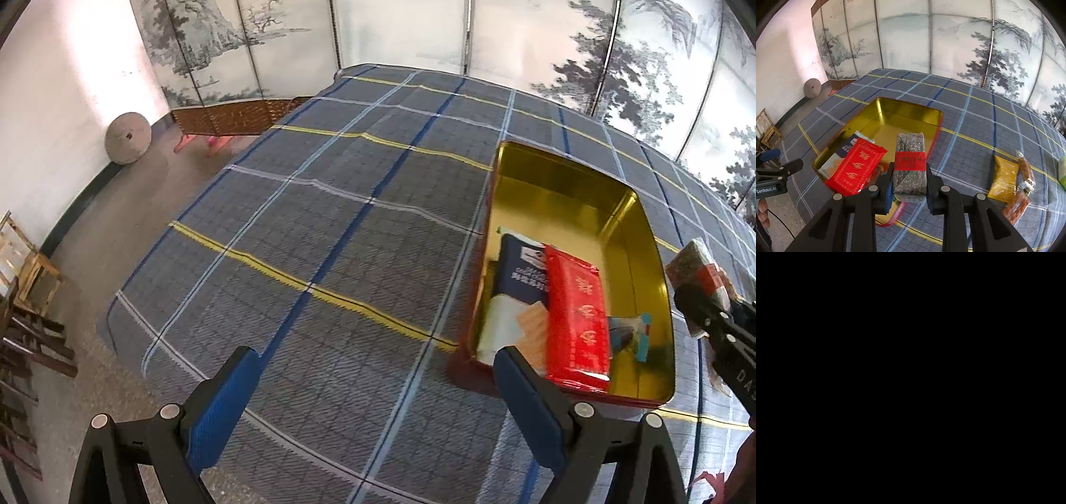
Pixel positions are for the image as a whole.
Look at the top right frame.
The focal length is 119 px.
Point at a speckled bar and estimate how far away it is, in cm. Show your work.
Position in the image: (910, 161)
Edge pixels: (894, 167), (925, 166)
Span in pixels = sqrt((925 - 894)^2 + (167 - 166)^2) = 31 px
Real span ≈ 2.6 cm
Depth = focal length * real span / span in pixels = 119 * 2.6 / 31 = 10.0 cm
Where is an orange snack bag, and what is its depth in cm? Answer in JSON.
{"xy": [1003, 179], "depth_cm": 16.0}
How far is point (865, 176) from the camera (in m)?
0.166
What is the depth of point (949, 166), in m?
0.211
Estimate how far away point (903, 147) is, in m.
0.108
